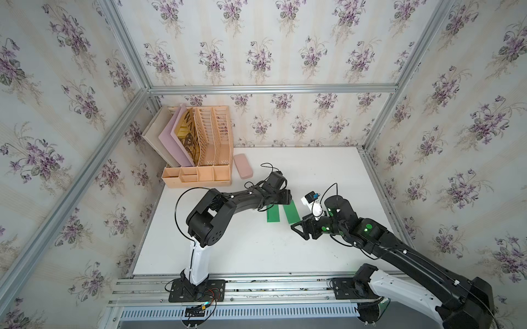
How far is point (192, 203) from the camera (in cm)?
54.9
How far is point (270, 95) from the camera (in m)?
1.035
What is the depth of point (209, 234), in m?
0.510
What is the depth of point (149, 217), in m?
0.986
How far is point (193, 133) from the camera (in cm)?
106.7
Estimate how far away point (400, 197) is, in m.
1.005
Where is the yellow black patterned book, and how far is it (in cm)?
(186, 131), 100.0 cm
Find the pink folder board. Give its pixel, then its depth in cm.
(168, 134), 86.9 cm
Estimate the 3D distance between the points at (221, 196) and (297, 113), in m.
0.739
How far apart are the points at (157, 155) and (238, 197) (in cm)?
58.1
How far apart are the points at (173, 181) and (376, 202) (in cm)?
102.5
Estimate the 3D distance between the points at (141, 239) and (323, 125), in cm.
110.4
